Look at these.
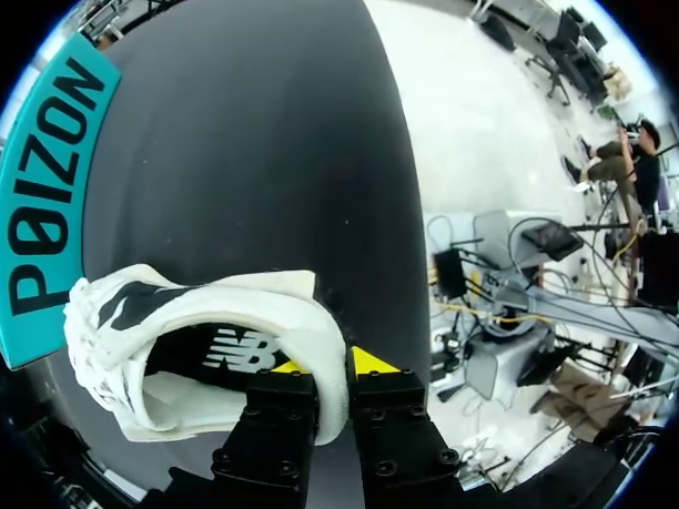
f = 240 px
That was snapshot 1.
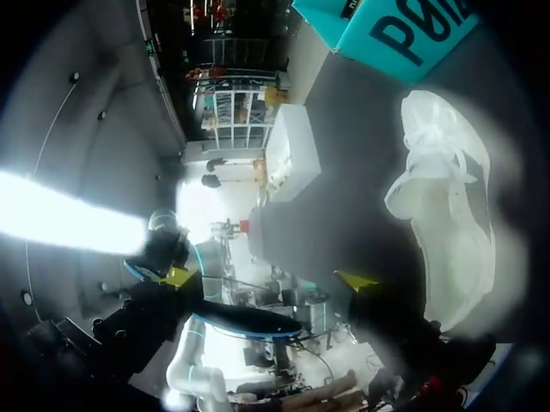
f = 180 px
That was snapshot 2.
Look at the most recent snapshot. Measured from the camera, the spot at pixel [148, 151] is 379.9 centimetres away.
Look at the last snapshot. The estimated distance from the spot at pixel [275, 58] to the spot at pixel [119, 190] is 456.5 centimetres.
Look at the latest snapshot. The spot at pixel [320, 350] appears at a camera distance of 204.9 centimetres.
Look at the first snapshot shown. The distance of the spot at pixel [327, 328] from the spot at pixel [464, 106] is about 149.2 centimetres.
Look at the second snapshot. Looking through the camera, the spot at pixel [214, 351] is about 342.0 centimetres away.
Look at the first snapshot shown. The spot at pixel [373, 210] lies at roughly 18.5 centimetres from the camera.
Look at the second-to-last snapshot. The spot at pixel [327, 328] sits 10.4 centimetres from the camera.
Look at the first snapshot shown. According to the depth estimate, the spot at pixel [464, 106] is 102.7 centimetres from the camera.
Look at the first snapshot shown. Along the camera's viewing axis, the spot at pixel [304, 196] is 18.0 centimetres out.
